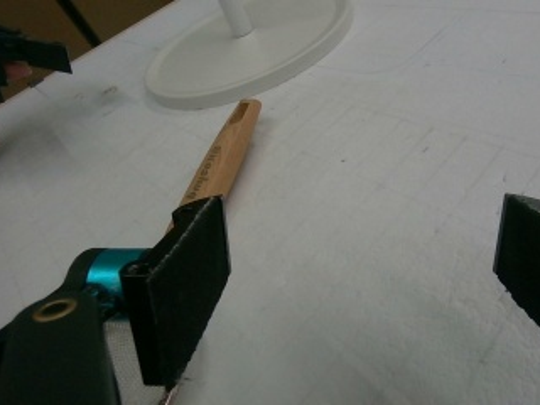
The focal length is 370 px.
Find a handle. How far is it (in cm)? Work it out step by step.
Location: (220, 156)
Endpoints: (209, 147), (242, 164)
Span in pixels = sqrt((242 - 209)^2 + (164 - 147)^2) = 37 px
Physical span: about 2.2 cm
Distance = focal length * physical span / span in pixels = 370 * 2.2 / 37 = 22.0 cm
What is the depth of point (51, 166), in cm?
30.5
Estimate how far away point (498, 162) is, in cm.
16.6
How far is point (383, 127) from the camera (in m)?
0.21
